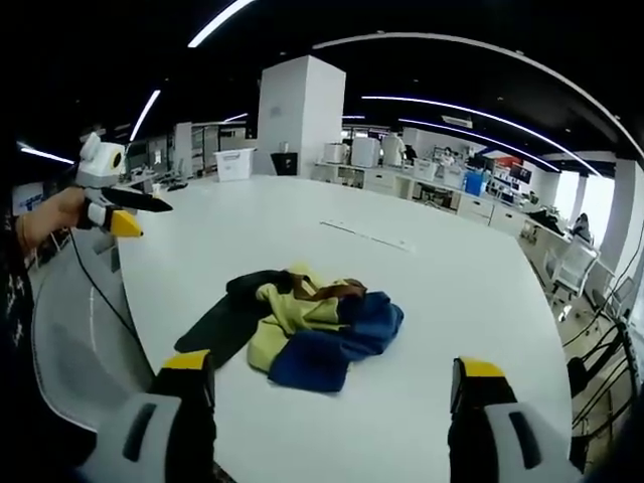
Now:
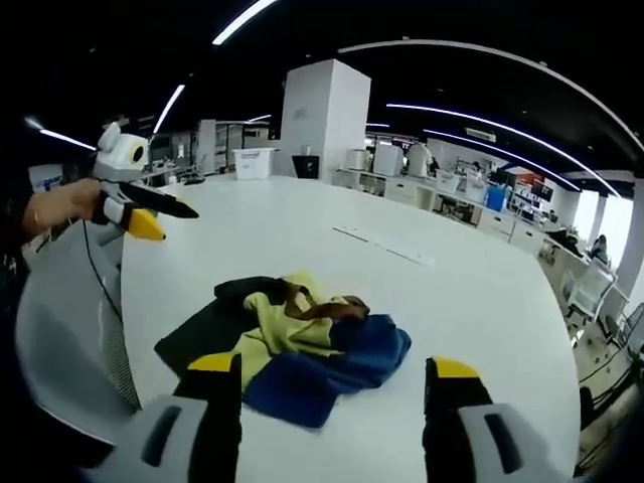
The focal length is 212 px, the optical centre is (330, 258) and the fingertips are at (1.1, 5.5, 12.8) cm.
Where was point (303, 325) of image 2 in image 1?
[313, 306]
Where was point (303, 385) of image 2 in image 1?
[319, 357]
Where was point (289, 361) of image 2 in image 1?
[305, 338]
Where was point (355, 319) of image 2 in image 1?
[356, 297]
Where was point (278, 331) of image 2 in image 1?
[290, 315]
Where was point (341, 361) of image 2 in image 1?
[350, 332]
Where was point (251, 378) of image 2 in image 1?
[273, 358]
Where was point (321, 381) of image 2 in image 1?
[335, 351]
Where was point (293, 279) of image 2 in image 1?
[295, 270]
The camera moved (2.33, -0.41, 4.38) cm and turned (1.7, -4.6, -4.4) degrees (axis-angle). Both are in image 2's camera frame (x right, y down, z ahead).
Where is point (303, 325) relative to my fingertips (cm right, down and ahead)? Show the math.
Same point in image 1: (313, 306)
Lens distortion: small
With the camera's turn undone = (313, 306) rotated by (-1.7, 4.6, 4.4) degrees = (326, 312)
Disparity in x = 326 - 303 = 23 px
Pixels from centre = 326 - 330 = -4 px
Depth = (focal length * move right - pixels from centre * move ahead) / disparity = (212 * 2.33 - (-4) * 4.38) / 23 = (493.96 - (-17.52)) / 23 = 511.48 / 23 = 22.2 cm
Right of the camera ≈ -3.0 cm
Down from the camera ≈ 7.4 cm
Offset = (right, down, depth) - fingertips = (-3.0, 7.4, 22.2) - (1.1, 5.5, 12.8) = (-4.1, 1.9, 9.4) cm
Between the fingers? no
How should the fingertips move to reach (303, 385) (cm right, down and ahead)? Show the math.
Same point in image 1: (319, 357)
Lens distortion: too large to triangulate
Depth ≈ 18.1 cm
Right of the camera ≈ -2.7 cm
Down from the camera ≈ 12.6 cm
Offset = (right, down, depth) - fingertips = (-2.7, 12.6, 18.1) - (1.1, 5.5, 12.8) = (-3.8, 7.1, 5.3) cm
Between the fingers? no
